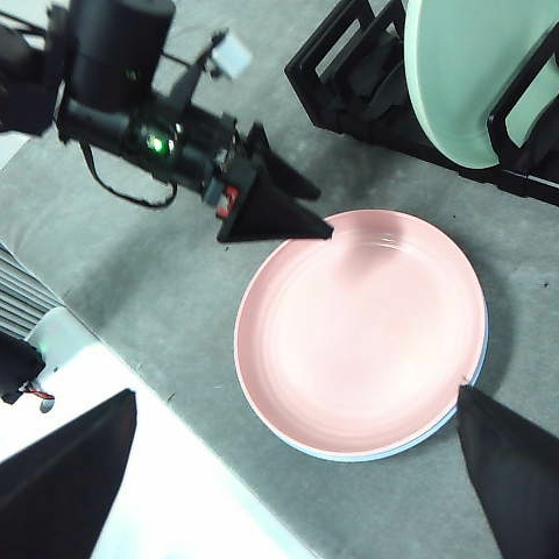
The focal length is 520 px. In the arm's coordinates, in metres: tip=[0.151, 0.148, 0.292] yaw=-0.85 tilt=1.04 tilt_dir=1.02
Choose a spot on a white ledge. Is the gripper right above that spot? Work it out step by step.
White ledge: pixel (165, 512)
Spot straight below the gripper: (490, 550)
Gap right in the image: about -0.250 m
Gap up in the image: about 0.038 m
Image right, in the arm's axes = (cos(yaw), sin(yaw)) = (cos(-0.85), sin(-0.85)) = (0.660, -0.751)
Image up, in the arm's axes = (-sin(yaw), cos(yaw)) = (0.751, 0.660)
Move = gap right * image right + gap up * image up = -0.250 * (0.660, -0.751) + 0.038 * (0.751, 0.660) = (-0.136, 0.213) m
Goal = tip + move = (0.151, 0.148) + (-0.136, 0.213) = (0.015, 0.361) m
Distance to move = sqrt((-0.136)^2 + 0.213^2) = 0.253 m
Lined up (within 0.02 m)? 0.253 >= 0.02, so no
